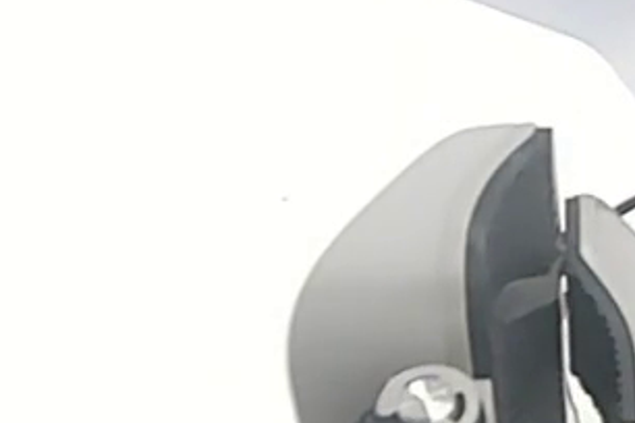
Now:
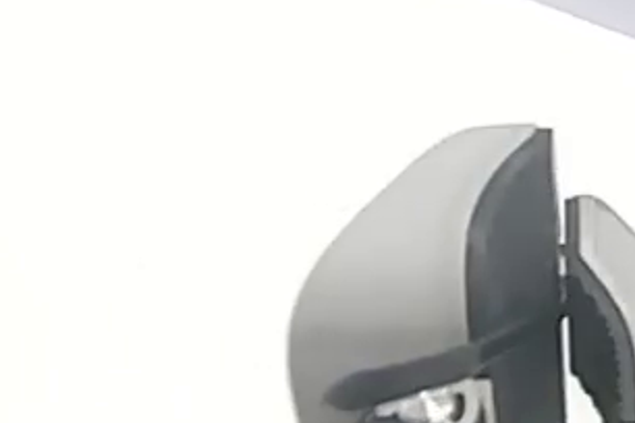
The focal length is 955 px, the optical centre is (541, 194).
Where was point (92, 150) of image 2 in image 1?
[11, 153]
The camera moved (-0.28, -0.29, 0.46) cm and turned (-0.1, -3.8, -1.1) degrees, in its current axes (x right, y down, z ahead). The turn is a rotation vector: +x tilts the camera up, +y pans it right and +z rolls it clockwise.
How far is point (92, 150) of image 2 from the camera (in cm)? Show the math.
Same point in image 1: (11, 153)
Lens distortion: small
Corrected for the turn = (11, 153) rotated by (0.1, 3.8, 1.1) degrees = (92, 143)
Disparity in y = 143 - 150 = -7 px, too small to triangulate
Depth by eye: about 32.7 cm
